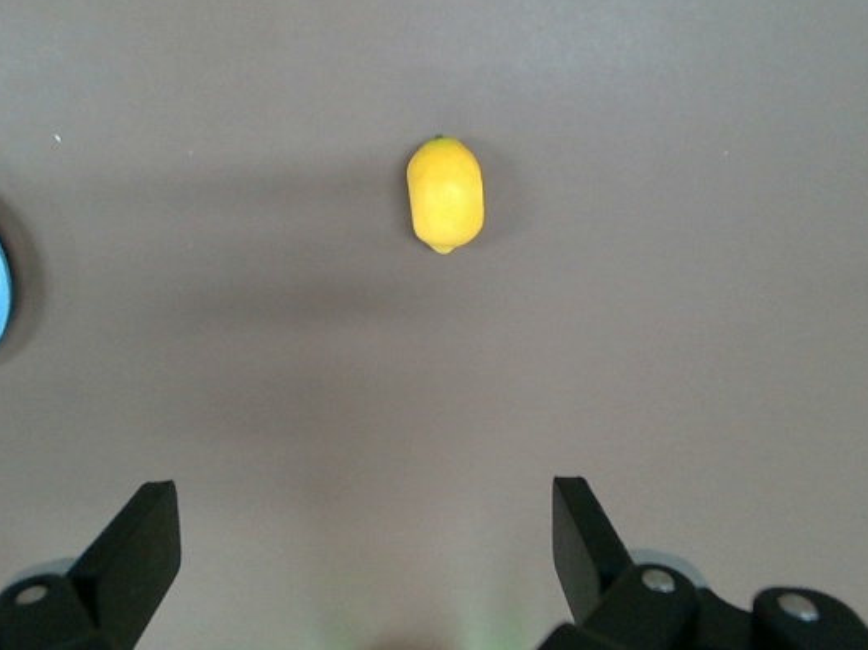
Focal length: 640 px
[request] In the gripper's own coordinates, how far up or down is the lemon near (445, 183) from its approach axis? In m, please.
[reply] The gripper should go 0.079 m up.
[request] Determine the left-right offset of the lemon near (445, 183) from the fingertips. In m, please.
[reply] It comes to 0.042 m right.
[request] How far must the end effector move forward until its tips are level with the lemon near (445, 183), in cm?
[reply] 32.2 cm more.
